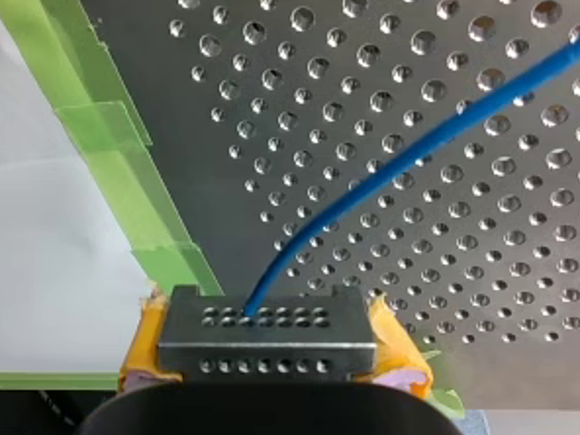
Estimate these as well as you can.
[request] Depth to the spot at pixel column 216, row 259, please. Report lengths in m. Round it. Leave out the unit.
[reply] 0.33
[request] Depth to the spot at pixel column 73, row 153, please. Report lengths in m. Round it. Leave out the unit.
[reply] 0.30
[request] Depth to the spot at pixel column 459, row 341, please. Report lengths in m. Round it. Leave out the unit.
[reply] 0.33
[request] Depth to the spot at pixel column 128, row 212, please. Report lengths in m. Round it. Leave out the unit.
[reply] 0.31
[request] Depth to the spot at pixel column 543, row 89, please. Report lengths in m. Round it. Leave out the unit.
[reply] 0.22
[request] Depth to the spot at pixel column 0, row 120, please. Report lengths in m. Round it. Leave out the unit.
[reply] 0.30
